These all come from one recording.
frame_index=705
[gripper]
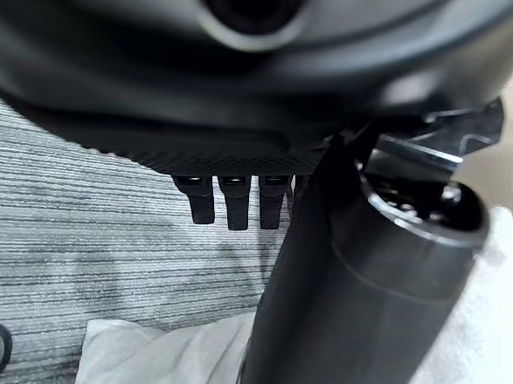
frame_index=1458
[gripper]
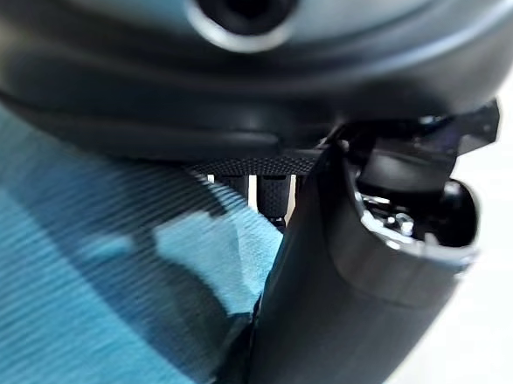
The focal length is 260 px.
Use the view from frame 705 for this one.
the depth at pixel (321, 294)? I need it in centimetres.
Estimated at 6.4 centimeters.
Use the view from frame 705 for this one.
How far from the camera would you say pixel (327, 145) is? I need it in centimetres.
About 7.2 centimeters from the camera.
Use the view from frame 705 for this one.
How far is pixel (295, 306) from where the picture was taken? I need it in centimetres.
Approximately 7.0 centimeters.
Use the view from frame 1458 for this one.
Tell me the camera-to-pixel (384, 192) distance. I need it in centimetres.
Maybe 6.7 centimeters.
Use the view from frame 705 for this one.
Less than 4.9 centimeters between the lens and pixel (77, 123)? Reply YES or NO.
NO
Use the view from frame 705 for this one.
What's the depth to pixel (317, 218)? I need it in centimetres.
Around 6.5 centimeters.
